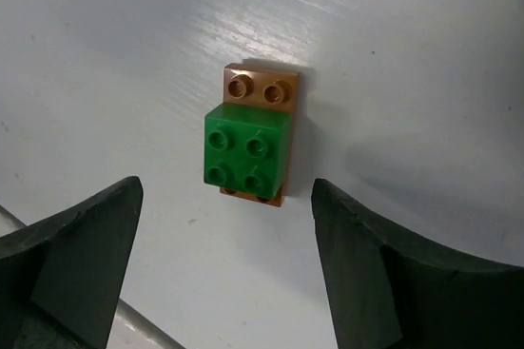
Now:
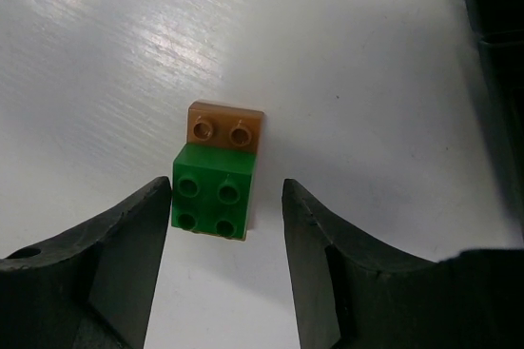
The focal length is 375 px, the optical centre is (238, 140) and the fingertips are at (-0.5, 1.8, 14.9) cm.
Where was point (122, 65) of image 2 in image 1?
[172, 34]
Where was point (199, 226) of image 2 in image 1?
[228, 182]
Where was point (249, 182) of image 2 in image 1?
[280, 137]
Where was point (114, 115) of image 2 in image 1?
[167, 82]
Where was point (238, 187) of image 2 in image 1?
[266, 141]
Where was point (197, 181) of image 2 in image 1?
[226, 134]
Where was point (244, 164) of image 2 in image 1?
[276, 120]
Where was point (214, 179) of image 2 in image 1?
[244, 133]
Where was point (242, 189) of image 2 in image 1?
[271, 144]
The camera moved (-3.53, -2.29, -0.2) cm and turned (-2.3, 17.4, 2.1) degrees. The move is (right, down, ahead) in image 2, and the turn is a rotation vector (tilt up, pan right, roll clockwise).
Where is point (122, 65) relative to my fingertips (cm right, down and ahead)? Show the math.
Match in image 1: (172, 34)
Lens distortion: small
With the camera's turn undone = (172, 34) rotated by (2.3, -17.4, -2.1) degrees = (37, 10)
Shift in x = 37 - 122 = -85 px
Pixels from centre = 37 - 238 = -201 px
Depth = (focal length * move right - pixels from centre * move ahead) / shift = (375 * (-3.53) - (-201) * (-0.2)) / (-85) = (-1323.75 - 40.2) / (-85) = -1363.95 / (-85) = 16.0 cm
Right of the camera = (x - centre x) * depth / focal length = (122 - 238) * 16.0 / 375 = -4.9 cm
Down from the camera = (y - centre y) * depth / focal length = (65 - 140) * 16.0 / 375 = -3.2 cm
Offset = (right, down, depth) - fingertips = (-4.9, -3.2, 16.0) - (-0.5, 1.8, 14.9) = (-4.4, -5.0, 1.1) cm
If I closed now, would that point be between the fingertips? no
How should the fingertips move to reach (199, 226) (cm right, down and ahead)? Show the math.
Match in image 1: (228, 182)
Lens distortion: small
With the camera's turn undone = (228, 182) rotated by (2.3, -17.4, -2.1) degrees = (111, 171)
Shift in x = 111 - 199 = -88 px
Pixels from centre = 111 - 238 = -127 px
Depth = (focal length * move right - pixels from centre * move ahead) / shift = (375 * (-3.53) - (-127) * (-0.2)) / (-88) = (-1323.75 - 25.4) / (-88) = -1349.15 / (-88) = 15.3 cm
Right of the camera = (x - centre x) * depth / focal length = (199 - 238) * 15.3 / 375 = -1.6 cm
Down from the camera = (y - centre y) * depth / focal length = (226 - 140) * 15.3 / 375 = 3.5 cm
Offset = (right, down, depth) - fingertips = (-1.6, 3.5, 15.3) - (-0.5, 1.8, 14.9) = (-1.1, 1.7, 0.4) cm
If I closed now, would that point be between the fingertips? maybe
